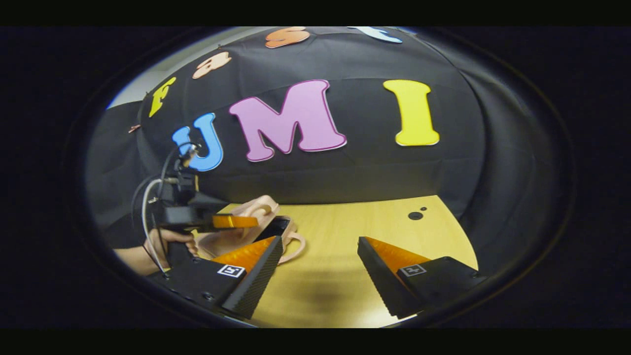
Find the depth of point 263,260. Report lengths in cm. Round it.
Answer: 9cm
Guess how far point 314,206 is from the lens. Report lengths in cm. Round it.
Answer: 66cm
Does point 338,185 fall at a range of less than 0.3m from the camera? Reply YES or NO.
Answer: NO
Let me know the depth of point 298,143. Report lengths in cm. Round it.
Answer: 46cm
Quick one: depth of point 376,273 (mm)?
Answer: 86mm
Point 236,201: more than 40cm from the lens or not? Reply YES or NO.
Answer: YES
